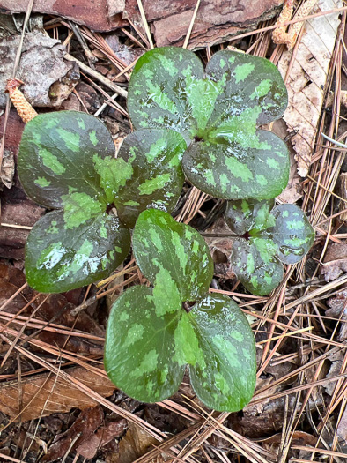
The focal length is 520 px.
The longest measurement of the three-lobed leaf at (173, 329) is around 6.6 centimetres.
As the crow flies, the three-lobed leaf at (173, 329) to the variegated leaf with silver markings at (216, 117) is 7.6 centimetres.
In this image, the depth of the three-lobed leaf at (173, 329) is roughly 16.7 centimetres.
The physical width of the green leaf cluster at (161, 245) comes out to 8.7 centimetres.
